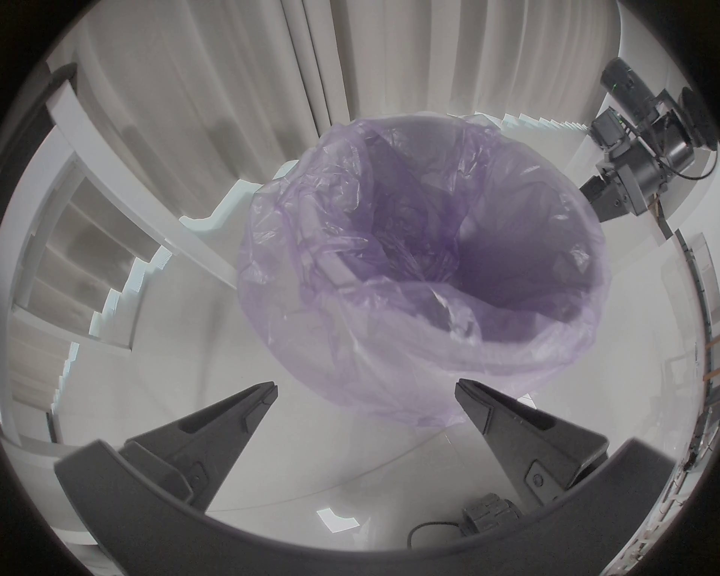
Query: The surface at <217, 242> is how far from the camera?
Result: ~42.9 cm
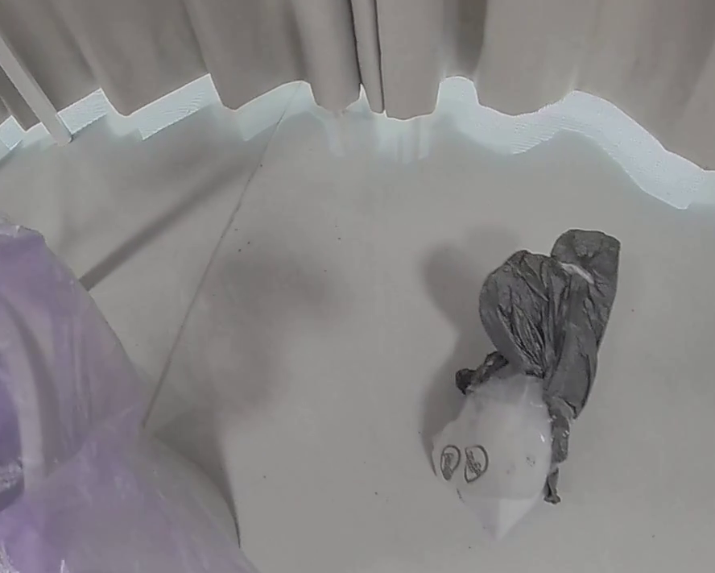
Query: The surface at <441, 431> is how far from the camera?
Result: ~29.1 cm
